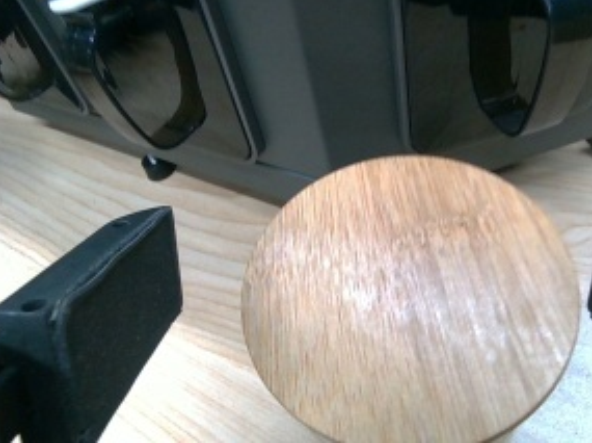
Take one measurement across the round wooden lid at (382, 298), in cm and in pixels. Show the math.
Physical span ≈ 6.5 cm
Opposite edges: (241, 298), (578, 298)
Apparent span = 578 − 241 = 337 px
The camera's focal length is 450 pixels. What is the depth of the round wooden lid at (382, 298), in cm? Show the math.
Distance = focal length × physical span / apparent span = 450 × 6.5 / 337 = 8.7 cm
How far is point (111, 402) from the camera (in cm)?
6.9
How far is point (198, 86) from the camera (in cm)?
16.7
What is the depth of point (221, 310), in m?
0.194
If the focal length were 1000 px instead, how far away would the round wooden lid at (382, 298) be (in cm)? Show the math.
Distance = focal length × physical span / apparent span = 1000 × 6.5 / 337 = 19.3 cm
